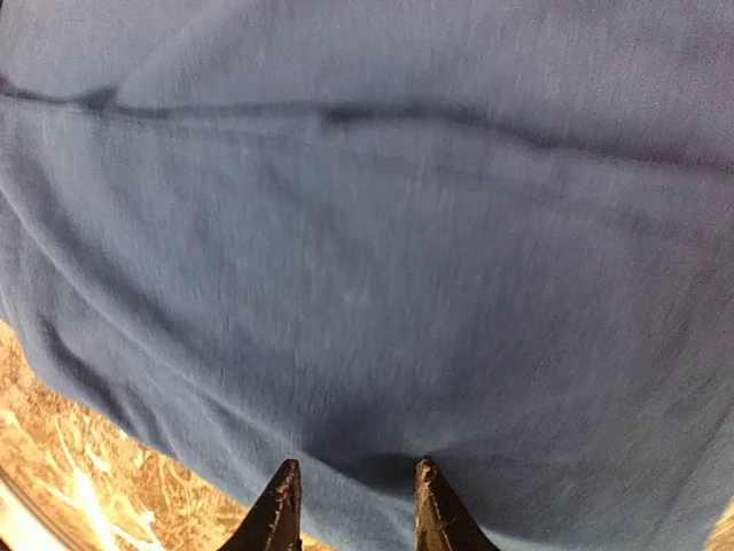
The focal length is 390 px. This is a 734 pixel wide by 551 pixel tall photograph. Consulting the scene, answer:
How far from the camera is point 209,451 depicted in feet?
0.41

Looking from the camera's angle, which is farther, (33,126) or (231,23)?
(33,126)

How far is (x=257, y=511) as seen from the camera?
6.8 cm

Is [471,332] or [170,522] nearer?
[471,332]

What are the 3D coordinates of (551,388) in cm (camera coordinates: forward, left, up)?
(8.3, -4.6, -2.7)

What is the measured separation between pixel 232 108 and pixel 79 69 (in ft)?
0.26

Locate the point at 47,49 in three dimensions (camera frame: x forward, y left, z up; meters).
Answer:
(0.108, 0.128, 0.094)

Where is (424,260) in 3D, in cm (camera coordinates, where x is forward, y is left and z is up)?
(8.6, -1.5, 0.4)

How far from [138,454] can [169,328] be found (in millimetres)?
79

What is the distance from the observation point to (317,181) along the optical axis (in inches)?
3.50

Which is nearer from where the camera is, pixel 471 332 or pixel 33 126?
pixel 471 332

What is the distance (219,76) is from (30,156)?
0.361ft

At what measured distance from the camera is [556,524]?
88 mm

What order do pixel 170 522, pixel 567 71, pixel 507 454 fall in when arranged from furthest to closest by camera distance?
pixel 170 522 > pixel 507 454 > pixel 567 71

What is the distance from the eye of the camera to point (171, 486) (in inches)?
5.59

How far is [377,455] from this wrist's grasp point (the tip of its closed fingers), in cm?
1.0

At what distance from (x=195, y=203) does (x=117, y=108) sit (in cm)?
4.7

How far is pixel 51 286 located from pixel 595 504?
0.706 ft

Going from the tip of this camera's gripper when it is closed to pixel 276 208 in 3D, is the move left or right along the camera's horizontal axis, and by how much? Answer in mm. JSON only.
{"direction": "left", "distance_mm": 20}

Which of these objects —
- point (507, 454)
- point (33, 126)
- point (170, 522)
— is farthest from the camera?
point (170, 522)

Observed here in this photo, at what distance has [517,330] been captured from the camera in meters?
0.08

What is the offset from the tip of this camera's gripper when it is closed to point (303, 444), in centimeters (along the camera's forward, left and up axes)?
(1.4, 1.6, 0.3)

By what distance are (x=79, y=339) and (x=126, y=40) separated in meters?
0.12

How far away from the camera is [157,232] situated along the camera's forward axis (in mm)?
107

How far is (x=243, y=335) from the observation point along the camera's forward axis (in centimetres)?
10.5

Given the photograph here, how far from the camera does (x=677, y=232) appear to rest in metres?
0.07

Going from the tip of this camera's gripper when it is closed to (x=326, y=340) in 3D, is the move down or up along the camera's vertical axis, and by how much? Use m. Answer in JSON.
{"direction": "up", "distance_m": 0.036}
